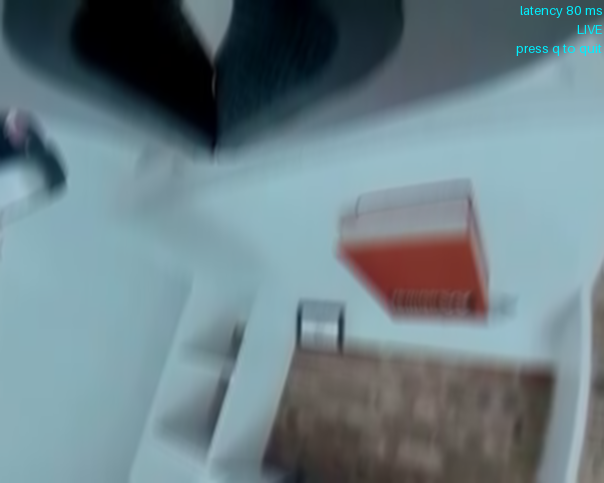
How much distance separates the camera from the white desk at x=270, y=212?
I'd say 569 millimeters.

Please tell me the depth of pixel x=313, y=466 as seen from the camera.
815 millimeters.

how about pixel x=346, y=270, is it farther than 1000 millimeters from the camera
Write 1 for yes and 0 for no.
0

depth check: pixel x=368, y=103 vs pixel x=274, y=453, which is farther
The more distant is pixel x=274, y=453.

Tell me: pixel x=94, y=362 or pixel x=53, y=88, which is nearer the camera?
The nearer one is pixel x=53, y=88.

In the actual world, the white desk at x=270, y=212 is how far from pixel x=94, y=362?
I'd say 922 millimeters.

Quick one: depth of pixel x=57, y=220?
Maybe 931 millimeters.

